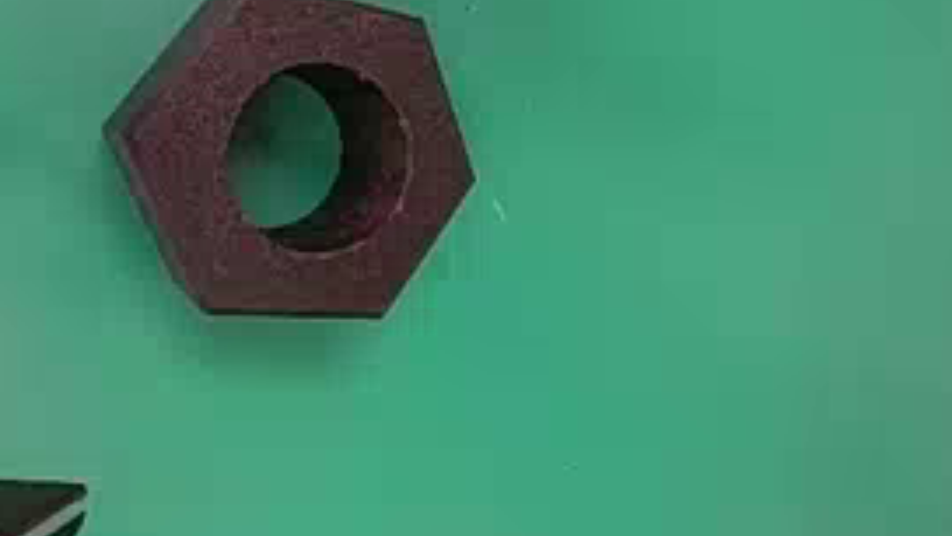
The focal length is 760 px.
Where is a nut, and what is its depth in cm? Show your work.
Location: (330, 264)
Endpoints: (190, 293), (398, 16)
Span in the image = √((398 - 190)² + (293 - 16)²) = 346 px
Actual span ≈ 9.2 cm
Depth = focal length · actual span / span in the image = 760 · 9.2 / 346 = 20.2 cm
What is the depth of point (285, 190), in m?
0.246
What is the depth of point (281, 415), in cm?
25.5
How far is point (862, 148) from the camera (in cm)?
40.8
